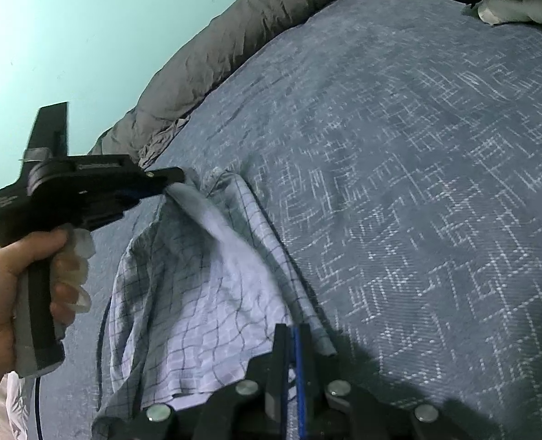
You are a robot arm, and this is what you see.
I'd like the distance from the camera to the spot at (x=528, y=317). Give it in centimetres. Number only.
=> 6.3
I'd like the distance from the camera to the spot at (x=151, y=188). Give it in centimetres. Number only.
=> 23.9
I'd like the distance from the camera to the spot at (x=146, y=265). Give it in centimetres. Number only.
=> 26.6
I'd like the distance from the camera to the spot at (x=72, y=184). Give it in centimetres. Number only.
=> 16.3
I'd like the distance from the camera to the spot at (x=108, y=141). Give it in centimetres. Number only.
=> 87.1
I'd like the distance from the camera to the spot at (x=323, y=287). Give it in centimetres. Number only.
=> 14.5
